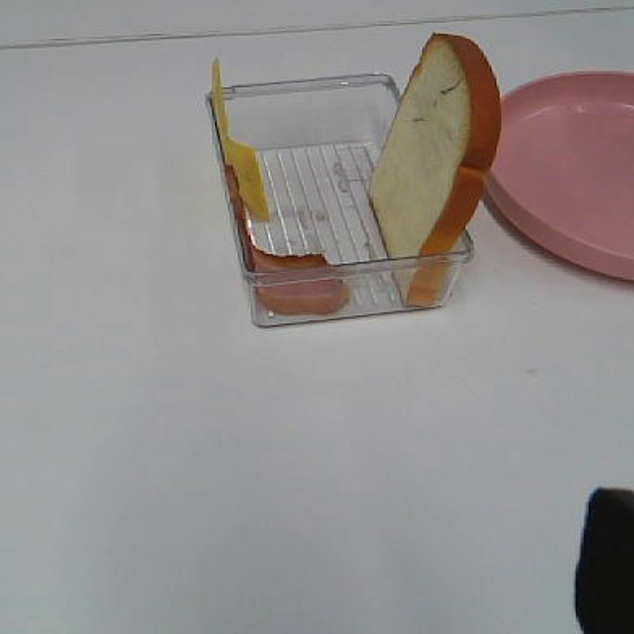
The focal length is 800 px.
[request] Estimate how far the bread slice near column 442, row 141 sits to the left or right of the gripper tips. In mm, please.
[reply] right: 107mm
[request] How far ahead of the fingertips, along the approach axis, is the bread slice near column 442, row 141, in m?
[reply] 0.347m
